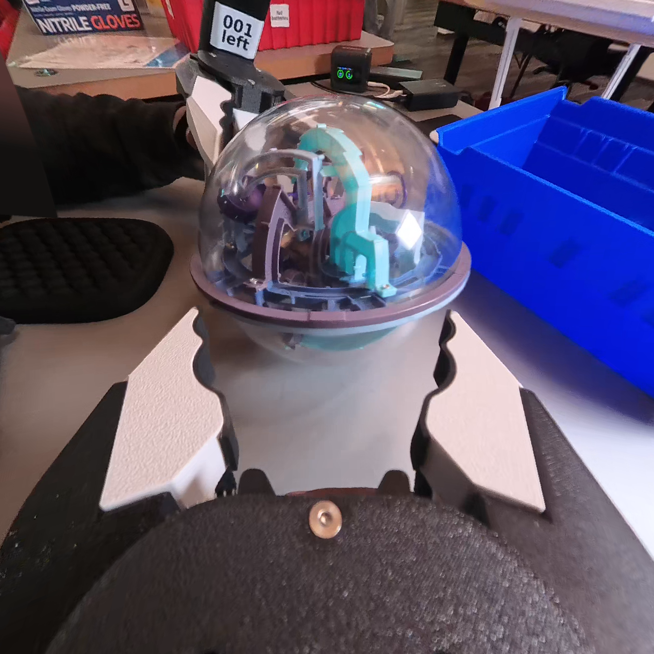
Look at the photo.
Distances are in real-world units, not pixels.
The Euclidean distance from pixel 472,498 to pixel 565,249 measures 8.9 inches.
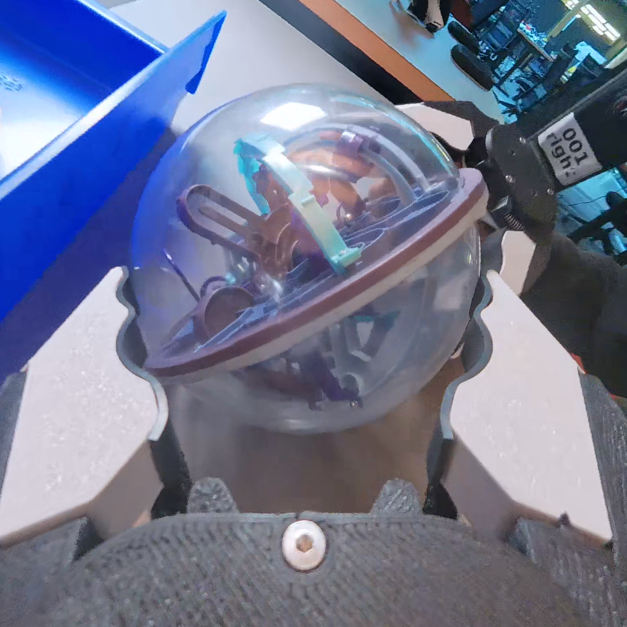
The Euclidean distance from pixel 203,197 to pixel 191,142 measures 1.0 inches.
